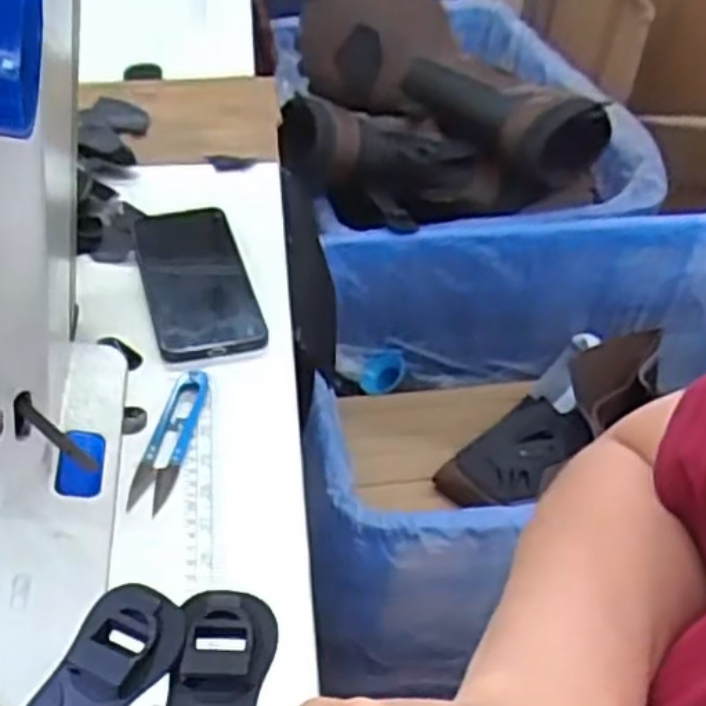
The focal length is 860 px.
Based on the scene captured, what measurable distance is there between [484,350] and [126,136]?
556 millimetres

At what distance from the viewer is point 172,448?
53.8 centimetres

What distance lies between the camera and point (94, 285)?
2.172ft

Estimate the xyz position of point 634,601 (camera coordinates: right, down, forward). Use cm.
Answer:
(9.7, 8.7, 30.9)

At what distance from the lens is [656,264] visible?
117.8cm

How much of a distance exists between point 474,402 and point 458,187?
0.279 m

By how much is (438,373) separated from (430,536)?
481 mm

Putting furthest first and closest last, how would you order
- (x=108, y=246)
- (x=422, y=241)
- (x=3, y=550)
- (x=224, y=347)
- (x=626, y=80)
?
(x=626, y=80) > (x=422, y=241) > (x=108, y=246) > (x=224, y=347) > (x=3, y=550)

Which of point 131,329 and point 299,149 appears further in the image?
point 299,149

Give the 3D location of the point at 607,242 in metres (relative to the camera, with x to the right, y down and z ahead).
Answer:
(0.298, -0.124, 1.146)

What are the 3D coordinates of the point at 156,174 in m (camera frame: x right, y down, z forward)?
(-0.176, -0.156, 0.788)

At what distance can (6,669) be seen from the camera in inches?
15.76

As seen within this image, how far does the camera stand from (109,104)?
0.889 meters

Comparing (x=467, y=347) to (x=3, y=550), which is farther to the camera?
(x=467, y=347)

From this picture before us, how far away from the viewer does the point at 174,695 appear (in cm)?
25.0

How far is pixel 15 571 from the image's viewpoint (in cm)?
44.4

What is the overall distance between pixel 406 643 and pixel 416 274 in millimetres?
477

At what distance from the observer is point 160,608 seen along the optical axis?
0.260 meters

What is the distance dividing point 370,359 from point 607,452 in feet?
2.497

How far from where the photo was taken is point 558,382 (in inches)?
46.66

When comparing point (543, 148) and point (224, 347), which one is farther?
point (543, 148)

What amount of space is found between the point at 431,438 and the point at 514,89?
0.476 m

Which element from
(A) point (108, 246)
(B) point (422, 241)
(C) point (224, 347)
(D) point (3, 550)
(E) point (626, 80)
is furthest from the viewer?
(E) point (626, 80)
